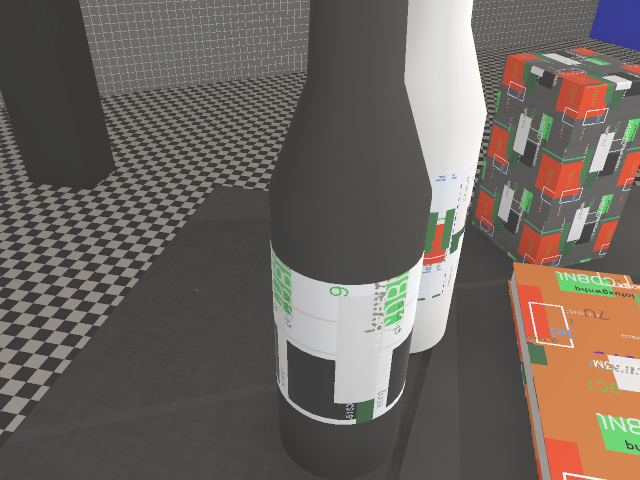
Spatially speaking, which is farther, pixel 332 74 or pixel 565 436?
pixel 565 436

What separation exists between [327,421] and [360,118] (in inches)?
5.13

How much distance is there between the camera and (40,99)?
1.785 meters

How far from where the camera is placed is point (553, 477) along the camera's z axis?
0.751 feet

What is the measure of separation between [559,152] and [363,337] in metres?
0.206

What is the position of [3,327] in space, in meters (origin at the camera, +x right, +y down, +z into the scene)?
(-0.798, 0.221, 1.347)

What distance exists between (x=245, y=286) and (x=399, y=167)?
21.7 cm

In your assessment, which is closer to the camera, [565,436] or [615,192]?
[565,436]

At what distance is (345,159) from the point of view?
167 mm

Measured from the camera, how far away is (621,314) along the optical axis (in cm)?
31.8

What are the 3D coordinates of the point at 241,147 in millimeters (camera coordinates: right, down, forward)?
(-337, -397, 2290)

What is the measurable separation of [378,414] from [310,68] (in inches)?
5.71

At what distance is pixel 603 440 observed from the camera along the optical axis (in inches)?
9.63

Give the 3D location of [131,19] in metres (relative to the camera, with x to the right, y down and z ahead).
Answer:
(-0.951, -1.112, 2.694)

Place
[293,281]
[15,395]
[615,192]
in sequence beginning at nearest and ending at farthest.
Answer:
[293,281] < [615,192] < [15,395]

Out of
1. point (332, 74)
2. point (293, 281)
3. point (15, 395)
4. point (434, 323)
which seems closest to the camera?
point (332, 74)

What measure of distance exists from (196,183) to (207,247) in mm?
1662

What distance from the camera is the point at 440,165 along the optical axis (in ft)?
0.806

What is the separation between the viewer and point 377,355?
0.207m

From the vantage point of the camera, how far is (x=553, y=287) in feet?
1.110

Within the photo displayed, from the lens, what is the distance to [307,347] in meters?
0.207

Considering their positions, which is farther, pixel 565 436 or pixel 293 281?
pixel 565 436

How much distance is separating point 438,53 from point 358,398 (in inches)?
5.86
